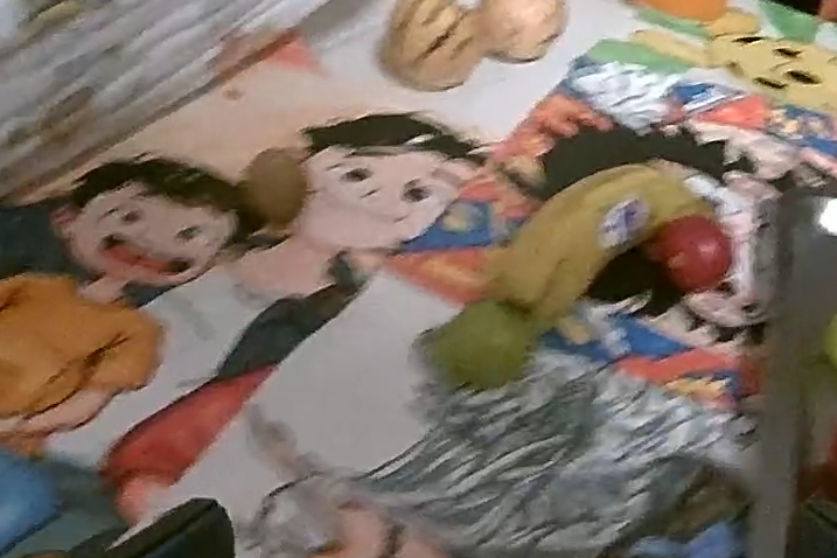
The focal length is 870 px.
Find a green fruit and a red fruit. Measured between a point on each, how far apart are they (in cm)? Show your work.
Green fruit: at (481, 339), depth ≈ 25.8 cm
Red fruit: at (695, 251), depth ≈ 32.1 cm
Gap in the image plane ≈ 8.4 cm
Depth gap = 32.1 - 25.8 = 6.3 cm
Distance = sqrt(gap in the image plane^2 + depth gap^2) = sqrt(8.4^2 + 6.3^2) = 10.5 cm
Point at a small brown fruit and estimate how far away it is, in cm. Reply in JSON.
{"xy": [274, 187], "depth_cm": 31.2}
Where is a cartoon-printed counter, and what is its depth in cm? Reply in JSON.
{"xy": [315, 389], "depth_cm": 24.9}
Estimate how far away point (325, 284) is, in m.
0.296
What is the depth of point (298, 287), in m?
0.292
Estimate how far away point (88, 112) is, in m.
0.284
